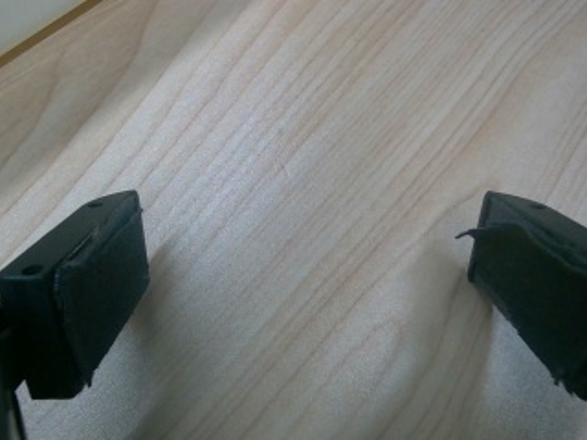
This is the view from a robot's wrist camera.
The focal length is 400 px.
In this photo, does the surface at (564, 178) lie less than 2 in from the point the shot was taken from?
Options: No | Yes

No

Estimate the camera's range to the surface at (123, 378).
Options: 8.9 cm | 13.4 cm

8.9 cm

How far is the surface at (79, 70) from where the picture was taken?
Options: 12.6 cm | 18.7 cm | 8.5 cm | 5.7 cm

12.6 cm

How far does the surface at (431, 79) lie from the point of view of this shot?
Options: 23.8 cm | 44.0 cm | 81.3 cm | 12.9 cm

12.9 cm

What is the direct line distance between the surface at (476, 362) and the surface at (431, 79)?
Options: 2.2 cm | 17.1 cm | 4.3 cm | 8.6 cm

8.6 cm

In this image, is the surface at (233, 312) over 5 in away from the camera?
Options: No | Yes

No

